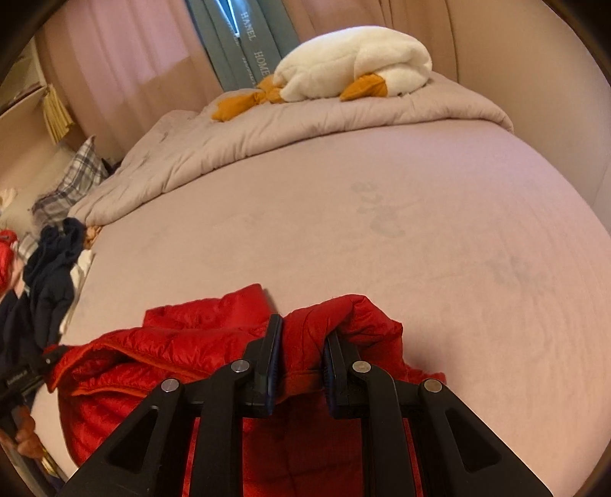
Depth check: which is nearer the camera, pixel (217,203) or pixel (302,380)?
pixel (302,380)

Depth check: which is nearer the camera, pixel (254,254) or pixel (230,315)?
pixel (230,315)

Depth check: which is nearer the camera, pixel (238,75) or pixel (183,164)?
pixel (183,164)

